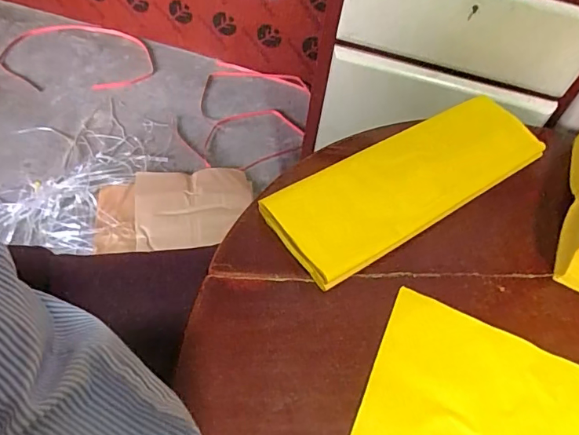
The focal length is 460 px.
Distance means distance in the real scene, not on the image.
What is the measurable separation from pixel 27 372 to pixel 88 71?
1285 mm

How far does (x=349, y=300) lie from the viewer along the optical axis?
0.440 m

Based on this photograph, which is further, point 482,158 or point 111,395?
point 482,158

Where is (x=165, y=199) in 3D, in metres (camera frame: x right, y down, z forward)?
(-0.295, -0.042, 1.095)

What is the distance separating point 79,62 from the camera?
4.443 feet

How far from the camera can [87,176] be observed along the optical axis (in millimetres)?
1102

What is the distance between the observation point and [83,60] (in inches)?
53.44

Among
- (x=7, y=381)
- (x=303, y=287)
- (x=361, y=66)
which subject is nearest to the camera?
(x=7, y=381)

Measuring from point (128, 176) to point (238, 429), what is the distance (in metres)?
0.874

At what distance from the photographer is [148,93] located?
131.7 centimetres

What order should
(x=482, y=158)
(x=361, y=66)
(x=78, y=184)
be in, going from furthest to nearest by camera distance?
(x=78, y=184) > (x=361, y=66) > (x=482, y=158)

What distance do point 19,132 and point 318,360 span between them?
3.670 ft

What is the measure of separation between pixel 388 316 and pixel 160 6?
1.256 metres

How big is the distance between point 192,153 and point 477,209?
84.1 cm

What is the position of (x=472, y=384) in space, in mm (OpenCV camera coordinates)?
(159, 144, 398)

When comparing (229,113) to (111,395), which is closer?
(111,395)

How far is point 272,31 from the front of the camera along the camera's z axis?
51.86 inches

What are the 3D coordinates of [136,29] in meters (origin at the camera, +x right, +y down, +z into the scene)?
(-0.481, -0.592, 1.446)

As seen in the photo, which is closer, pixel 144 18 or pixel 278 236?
pixel 278 236

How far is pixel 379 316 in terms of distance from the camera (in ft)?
1.407

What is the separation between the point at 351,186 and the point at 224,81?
1024 mm

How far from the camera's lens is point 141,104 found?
1.281 m

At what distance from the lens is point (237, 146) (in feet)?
4.097
